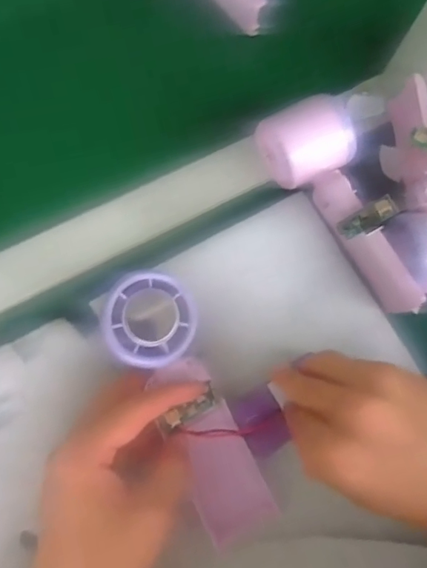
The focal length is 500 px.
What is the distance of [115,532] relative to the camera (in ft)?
0.842

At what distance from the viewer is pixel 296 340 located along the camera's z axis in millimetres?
356

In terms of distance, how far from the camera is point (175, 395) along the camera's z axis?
0.299 metres

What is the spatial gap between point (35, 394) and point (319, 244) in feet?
0.719

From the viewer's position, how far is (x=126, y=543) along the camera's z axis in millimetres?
259

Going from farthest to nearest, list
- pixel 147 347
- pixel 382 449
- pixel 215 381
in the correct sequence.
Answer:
pixel 215 381 → pixel 147 347 → pixel 382 449

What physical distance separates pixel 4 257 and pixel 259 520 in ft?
0.783

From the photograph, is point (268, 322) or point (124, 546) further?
point (268, 322)

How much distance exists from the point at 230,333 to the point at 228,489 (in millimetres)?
95

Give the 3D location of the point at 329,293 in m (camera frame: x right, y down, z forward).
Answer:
(0.083, 0.006, 0.365)

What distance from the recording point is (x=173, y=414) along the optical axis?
1.009ft

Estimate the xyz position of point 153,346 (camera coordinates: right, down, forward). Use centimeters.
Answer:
(-3.4, 3.5, 29.3)

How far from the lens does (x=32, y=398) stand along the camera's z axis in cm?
33.2

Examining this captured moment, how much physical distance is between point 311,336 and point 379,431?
0.130m

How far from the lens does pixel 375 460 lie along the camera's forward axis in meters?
0.232

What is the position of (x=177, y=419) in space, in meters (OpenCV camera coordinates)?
(-0.021, 0.079, 0.308)

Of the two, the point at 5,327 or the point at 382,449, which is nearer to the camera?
the point at 382,449

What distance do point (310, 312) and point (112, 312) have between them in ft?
0.482

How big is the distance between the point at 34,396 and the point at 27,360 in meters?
0.024

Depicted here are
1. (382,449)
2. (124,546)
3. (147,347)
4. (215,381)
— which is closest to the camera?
(382,449)

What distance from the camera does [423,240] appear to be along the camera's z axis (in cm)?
33.0

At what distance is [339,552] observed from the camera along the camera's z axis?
317 millimetres

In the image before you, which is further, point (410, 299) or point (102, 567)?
point (410, 299)
